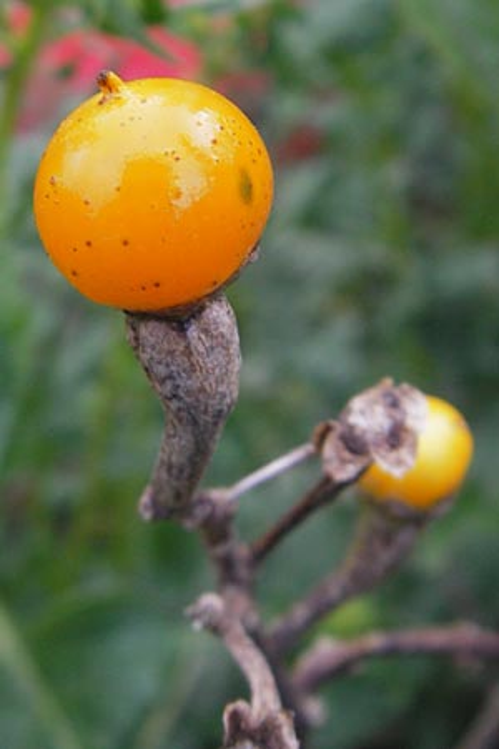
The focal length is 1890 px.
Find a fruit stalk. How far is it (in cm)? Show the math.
Location: (187, 396)
Edges: (173, 516), (198, 307)
Apparent span = √((198 - 173)² + (516 - 307)²) = 210 px
True span ≈ 1.1 cm
Depth = focal length · true span / apparent span = 1890 · 1.1 / 210 = 9.9 cm
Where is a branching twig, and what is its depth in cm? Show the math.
Location: (353, 573)
Edges: (271, 648), (424, 518)
Apparent span = √((424 - 271)² + (648 - 518)²) = 201 px
True span ≈ 1.4 cm
Depth = focal length · true span / apparent span = 1890 · 1.4 / 201 = 13.2 cm
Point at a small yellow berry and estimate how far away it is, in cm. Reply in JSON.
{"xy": [429, 461], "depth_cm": 12.4}
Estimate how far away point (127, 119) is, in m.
0.091
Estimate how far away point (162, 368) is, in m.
0.101
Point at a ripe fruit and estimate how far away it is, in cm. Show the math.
Location: (152, 193)
Edges: (62, 272), (243, 115)
Apparent span = √((243 - 62)² + (272 - 115)²) = 240 px
True span ≈ 1.2 cm
Depth = focal length · true span / apparent span = 1890 · 1.2 / 240 = 9.4 cm
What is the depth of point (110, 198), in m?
0.091
